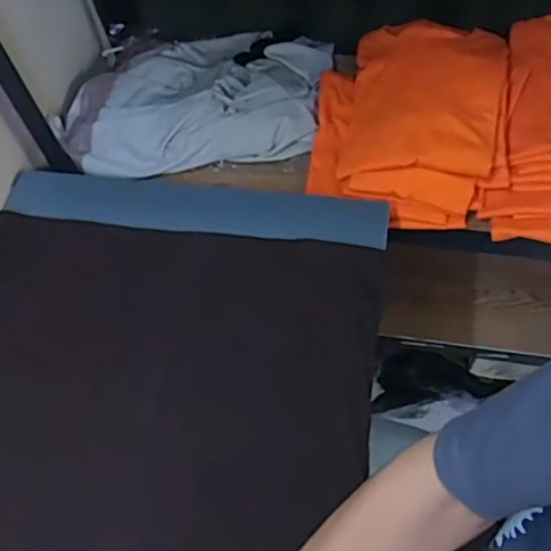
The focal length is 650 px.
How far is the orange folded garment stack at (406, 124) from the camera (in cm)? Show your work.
Edge pixels: (408, 23), (406, 229)
Physical size ≈ 28.0 cm
Size in the image = sqrt((408 - 406)^2 + (229 - 23)^2) = 206 px
Depth = focal length * physical size / size in the image = 650 * 28.0 / 206 = 88.3 cm
